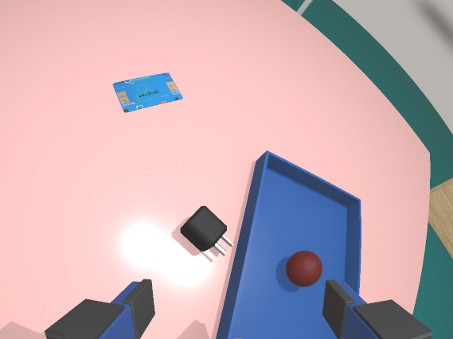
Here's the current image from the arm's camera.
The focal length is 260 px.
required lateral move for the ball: Right
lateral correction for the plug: Left
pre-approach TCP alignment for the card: Left: 12.2 cm and up: 18.6 cm
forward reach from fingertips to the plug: 10.2 cm
